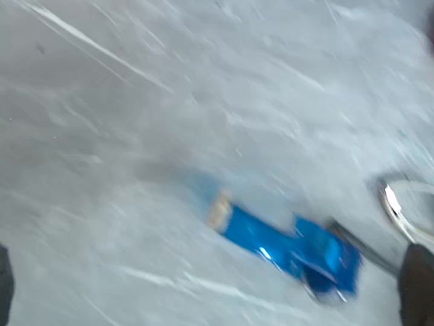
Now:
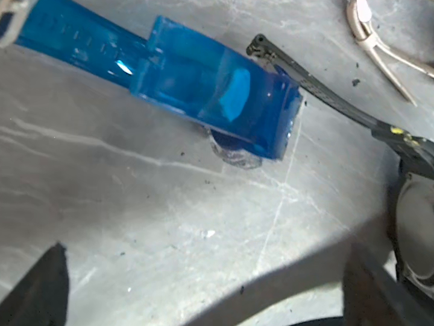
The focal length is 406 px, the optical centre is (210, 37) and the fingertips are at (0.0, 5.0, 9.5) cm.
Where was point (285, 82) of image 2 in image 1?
[352, 250]
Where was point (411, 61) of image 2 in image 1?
[430, 236]
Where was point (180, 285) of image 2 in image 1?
out of view
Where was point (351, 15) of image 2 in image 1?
[385, 203]
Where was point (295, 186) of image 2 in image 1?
out of view
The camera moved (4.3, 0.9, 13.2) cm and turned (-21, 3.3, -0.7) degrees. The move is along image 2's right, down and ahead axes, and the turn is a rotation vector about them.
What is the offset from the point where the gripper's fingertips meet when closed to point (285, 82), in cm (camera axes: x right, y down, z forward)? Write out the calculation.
Same point in image 1: (352, 250)
Lens distortion: small, but non-square pixels can throw off triangulation
Estimated depth: about 13.1 cm
Right of the camera = (x - centre x) * depth / focal length = (285 - 210) * 13.1 / 406 = 2.4 cm
Down from the camera = (y - centre y) * depth / focal length = (82 - 37) * 13.1 / 406 = 1.5 cm
From the fingertips = (right, down, depth) - fingertips = (2.4, 1.5, 13.1) - (0.0, 5.0, 9.5) = (2.4, -3.5, 3.6) cm
Is that point where the fingertips would close? no
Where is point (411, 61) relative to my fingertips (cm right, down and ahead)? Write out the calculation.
Same point in image 1: (430, 236)
Lens distortion: small, but non-square pixels can throw off triangulation
Estimated depth: about 18.1 cm
Right of the camera = (x - centre x) * depth / focal length = (411 - 210) * 18.1 / 406 = 9.0 cm
Down from the camera = (y - centre y) * depth / focal length = (61 - 37) * 18.1 / 406 = 1.1 cm
From the fingertips = (right, down, depth) - fingertips = (9.0, 1.1, 18.1) - (0.0, 5.0, 9.5) = (9.0, -3.9, 8.6) cm
Is that point where the fingertips would close? no
